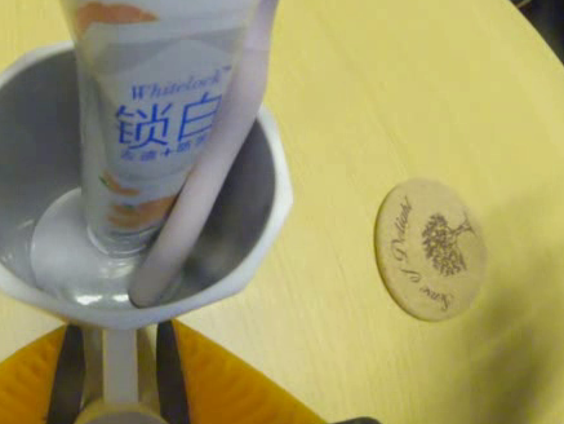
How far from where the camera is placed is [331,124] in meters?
0.27

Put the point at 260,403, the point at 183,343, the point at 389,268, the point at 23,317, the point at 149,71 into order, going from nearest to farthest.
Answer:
the point at 149,71 < the point at 260,403 < the point at 183,343 < the point at 23,317 < the point at 389,268

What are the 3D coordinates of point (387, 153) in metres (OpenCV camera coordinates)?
(0.077, -0.043, 0.284)

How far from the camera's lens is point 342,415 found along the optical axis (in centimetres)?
20.7

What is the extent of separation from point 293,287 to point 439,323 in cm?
11.5

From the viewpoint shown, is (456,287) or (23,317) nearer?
(23,317)

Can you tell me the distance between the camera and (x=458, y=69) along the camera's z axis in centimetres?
38.0

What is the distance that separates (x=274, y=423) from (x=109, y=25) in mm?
103

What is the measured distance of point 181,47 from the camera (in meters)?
0.06

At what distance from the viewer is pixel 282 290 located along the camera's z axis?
0.22 meters

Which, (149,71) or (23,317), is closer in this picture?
(149,71)

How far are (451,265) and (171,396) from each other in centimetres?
22.4

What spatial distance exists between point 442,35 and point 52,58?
43.3 centimetres

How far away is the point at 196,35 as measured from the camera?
5.8cm

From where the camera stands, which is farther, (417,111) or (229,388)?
(417,111)

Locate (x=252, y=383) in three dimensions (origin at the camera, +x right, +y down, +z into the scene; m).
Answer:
(-0.004, 0.056, 0.112)

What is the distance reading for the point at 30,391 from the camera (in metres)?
0.09

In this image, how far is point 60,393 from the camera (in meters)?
0.09

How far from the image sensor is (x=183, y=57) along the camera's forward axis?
61 mm

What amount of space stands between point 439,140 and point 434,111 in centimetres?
3.1

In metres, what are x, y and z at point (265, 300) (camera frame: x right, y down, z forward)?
(-0.006, 0.051, 0.211)

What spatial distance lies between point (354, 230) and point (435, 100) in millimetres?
173

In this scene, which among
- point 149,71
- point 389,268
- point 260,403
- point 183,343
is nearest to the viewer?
point 149,71
